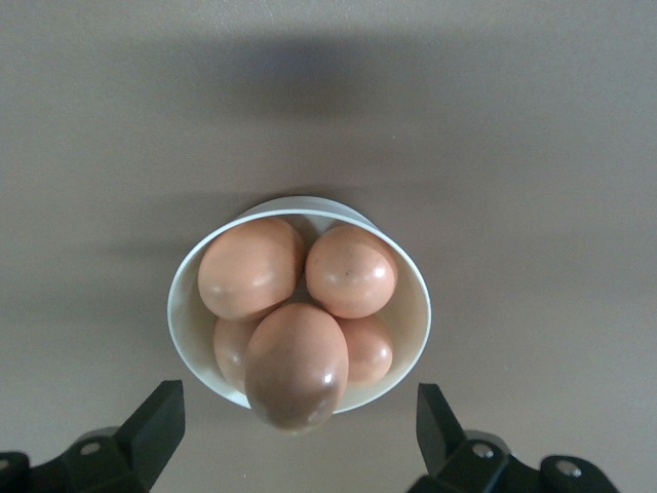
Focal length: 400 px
**Question:** I need to know which of the spot at x=622, y=110 and the top egg at x=296, y=364 is farther from the camera. Answer in a sentence.
**Answer:** It would be the spot at x=622, y=110.

**Question:** What distance separates the spot at x=318, y=49 from the camera? Answer in a sentence.
**Answer:** Its depth is about 0.165 meters.

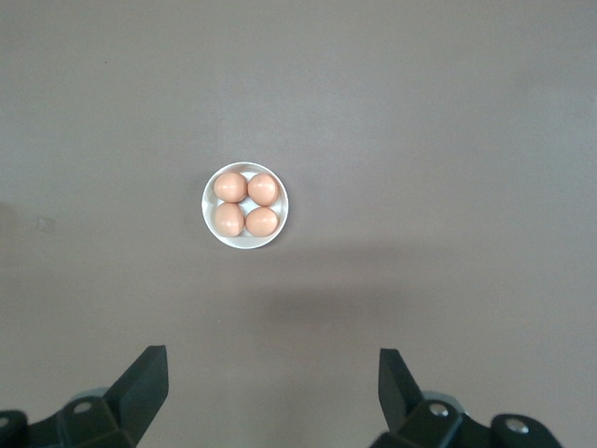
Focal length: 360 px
**Question:** What distance separates the table at x=272, y=393 from the camera? Answer in a sentence.
**Answer:** Its depth is about 0.572 meters.

